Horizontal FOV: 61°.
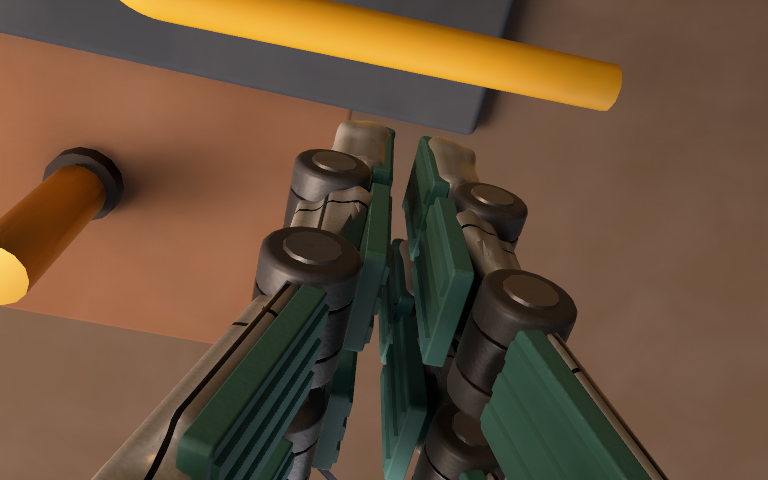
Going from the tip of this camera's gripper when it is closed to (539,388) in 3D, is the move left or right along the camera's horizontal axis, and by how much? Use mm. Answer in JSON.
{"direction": "right", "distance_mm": 19}

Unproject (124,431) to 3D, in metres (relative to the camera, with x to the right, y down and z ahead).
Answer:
(-0.144, 0.106, 0.364)

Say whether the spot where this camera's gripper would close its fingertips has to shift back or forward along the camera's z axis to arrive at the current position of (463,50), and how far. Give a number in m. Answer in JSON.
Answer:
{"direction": "forward", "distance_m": 0.053}

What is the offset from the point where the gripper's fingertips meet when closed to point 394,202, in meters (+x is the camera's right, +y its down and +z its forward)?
(0.004, -0.020, 0.150)

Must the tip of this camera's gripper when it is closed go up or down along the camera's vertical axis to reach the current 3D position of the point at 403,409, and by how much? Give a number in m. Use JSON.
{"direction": "down", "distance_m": 0.026}

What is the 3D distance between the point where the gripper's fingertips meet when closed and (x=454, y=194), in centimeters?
2.8

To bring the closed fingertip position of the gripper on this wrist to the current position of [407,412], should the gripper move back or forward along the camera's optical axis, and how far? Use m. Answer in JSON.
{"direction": "back", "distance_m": 0.035}

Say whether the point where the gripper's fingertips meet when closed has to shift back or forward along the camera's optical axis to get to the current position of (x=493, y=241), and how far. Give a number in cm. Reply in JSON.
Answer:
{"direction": "back", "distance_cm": 3.4}

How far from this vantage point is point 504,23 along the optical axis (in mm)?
250

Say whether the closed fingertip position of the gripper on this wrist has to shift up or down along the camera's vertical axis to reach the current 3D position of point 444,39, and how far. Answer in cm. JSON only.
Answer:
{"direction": "up", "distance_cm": 6.5}

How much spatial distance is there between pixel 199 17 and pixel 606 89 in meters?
0.128

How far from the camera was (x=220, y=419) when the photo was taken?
64mm

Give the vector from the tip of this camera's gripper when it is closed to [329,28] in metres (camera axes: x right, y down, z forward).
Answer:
(-0.016, -0.066, 0.045)

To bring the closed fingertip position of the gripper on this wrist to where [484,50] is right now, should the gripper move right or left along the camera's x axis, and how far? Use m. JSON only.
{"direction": "right", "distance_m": 0.031}

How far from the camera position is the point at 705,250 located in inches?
12.23

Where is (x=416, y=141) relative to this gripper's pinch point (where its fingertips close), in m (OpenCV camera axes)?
(0.014, -0.046, 0.136)

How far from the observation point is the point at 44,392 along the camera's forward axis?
350 millimetres

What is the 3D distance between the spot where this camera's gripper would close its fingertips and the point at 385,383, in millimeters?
29
